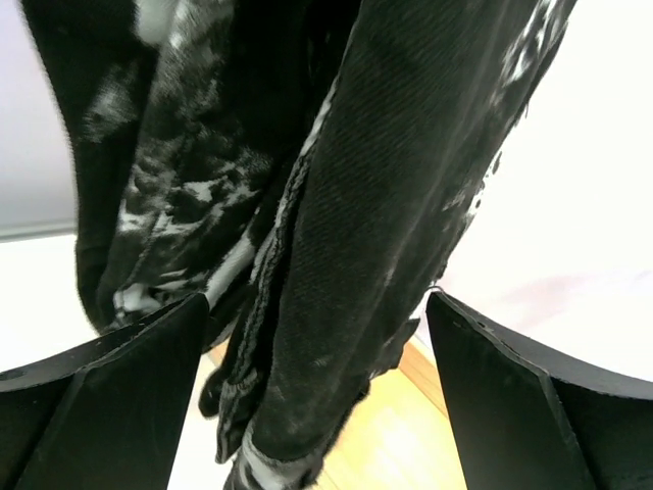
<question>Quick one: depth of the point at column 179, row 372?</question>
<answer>about 4.7 inches</answer>
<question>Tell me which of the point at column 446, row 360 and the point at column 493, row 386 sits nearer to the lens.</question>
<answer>the point at column 493, row 386</answer>
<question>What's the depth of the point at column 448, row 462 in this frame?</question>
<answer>about 18.8 inches</answer>
